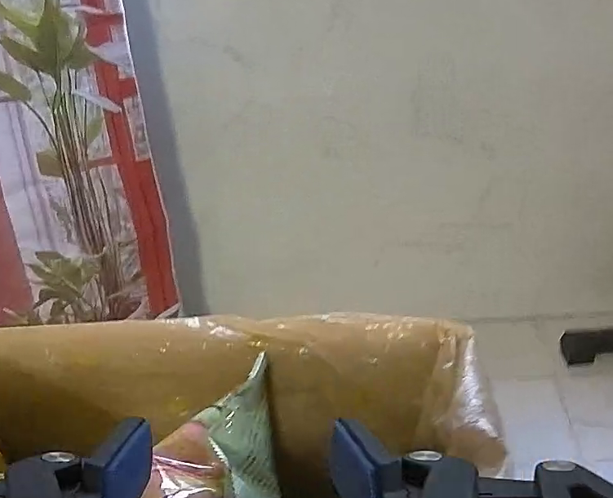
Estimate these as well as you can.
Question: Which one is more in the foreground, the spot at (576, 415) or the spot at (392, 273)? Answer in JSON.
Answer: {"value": "spot at (576, 415)"}

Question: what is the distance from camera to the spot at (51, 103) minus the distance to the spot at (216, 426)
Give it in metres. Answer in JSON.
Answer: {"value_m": 0.910}

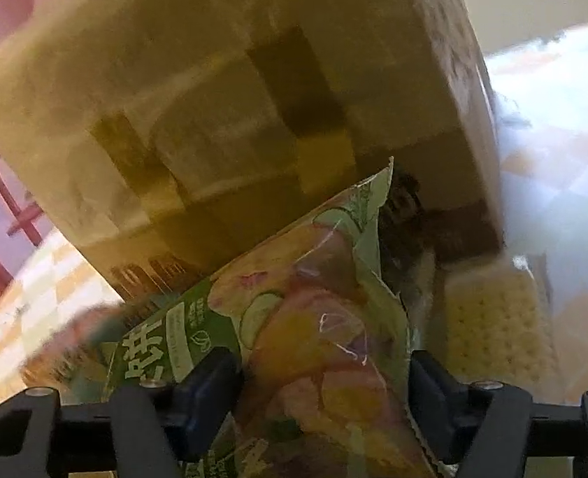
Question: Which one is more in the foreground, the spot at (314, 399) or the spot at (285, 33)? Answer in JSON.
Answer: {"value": "spot at (314, 399)"}

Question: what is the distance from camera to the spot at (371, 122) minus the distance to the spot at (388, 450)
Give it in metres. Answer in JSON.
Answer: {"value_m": 0.119}

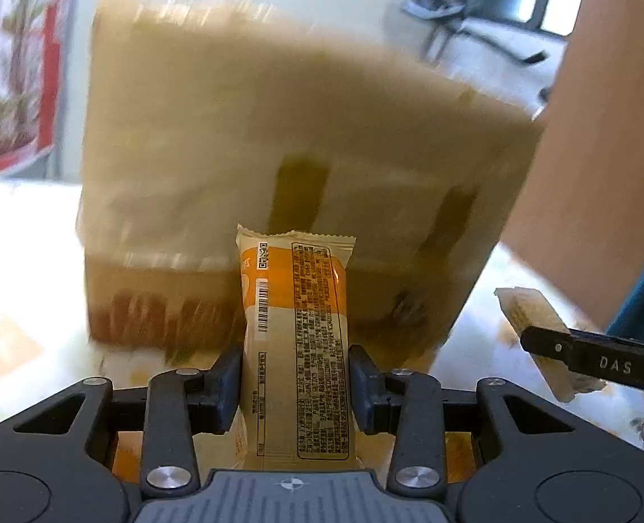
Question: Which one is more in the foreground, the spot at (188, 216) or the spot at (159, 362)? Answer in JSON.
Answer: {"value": "spot at (188, 216)"}

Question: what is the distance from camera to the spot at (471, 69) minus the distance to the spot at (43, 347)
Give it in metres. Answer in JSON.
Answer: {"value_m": 1.253}

